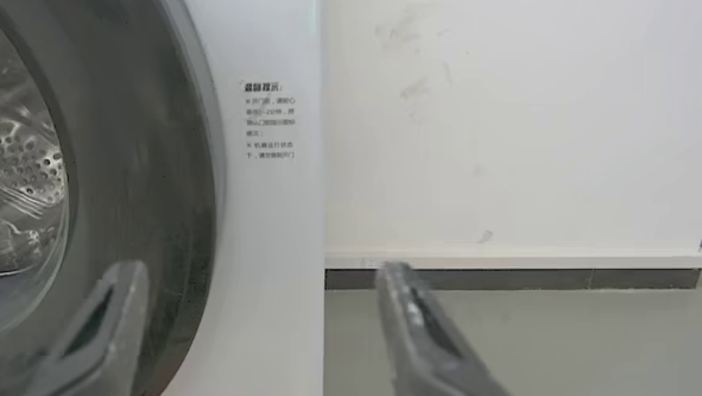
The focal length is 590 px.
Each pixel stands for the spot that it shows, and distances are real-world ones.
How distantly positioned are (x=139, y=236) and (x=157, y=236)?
0.040 feet

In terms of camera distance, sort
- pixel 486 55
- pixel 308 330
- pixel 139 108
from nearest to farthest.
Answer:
pixel 139 108
pixel 308 330
pixel 486 55

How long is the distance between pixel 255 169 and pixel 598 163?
0.827 meters

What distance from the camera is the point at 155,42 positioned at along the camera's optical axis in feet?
0.953

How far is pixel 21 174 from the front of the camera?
401 millimetres

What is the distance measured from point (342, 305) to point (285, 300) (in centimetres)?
65.7

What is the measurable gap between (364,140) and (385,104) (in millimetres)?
71

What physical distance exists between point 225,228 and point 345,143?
2.179ft

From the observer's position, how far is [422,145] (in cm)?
104.3

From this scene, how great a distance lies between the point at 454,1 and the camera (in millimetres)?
955

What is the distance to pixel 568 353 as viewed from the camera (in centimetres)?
93.4

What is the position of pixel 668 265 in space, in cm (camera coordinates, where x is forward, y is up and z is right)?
(111.2, -12.1, 54.7)

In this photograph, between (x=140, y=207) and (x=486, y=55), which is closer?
(x=140, y=207)

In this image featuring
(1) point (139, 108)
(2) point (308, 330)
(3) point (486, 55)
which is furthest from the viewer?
(3) point (486, 55)

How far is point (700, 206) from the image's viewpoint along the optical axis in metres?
1.085

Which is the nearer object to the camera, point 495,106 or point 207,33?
point 207,33

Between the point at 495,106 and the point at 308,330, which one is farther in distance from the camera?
the point at 495,106

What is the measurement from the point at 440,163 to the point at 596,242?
1.041 feet

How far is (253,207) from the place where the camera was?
1.259 feet

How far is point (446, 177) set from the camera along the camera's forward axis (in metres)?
1.065

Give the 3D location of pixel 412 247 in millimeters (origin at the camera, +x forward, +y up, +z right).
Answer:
(1108, -92, 110)

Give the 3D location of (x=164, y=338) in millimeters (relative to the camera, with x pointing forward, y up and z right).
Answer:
(350, -88, -116)

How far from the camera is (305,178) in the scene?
378 millimetres
